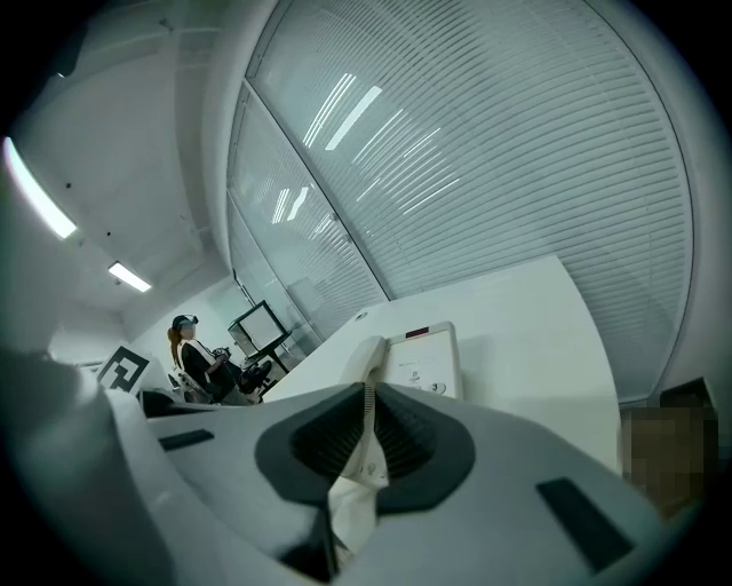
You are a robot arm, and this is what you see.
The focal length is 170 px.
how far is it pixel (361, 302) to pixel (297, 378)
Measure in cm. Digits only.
47.6
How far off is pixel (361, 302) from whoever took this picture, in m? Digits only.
0.883
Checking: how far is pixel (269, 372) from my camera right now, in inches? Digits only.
93.0
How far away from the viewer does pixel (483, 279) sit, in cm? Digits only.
43.3
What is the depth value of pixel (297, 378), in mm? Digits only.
527
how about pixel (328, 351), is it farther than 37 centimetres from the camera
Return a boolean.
true
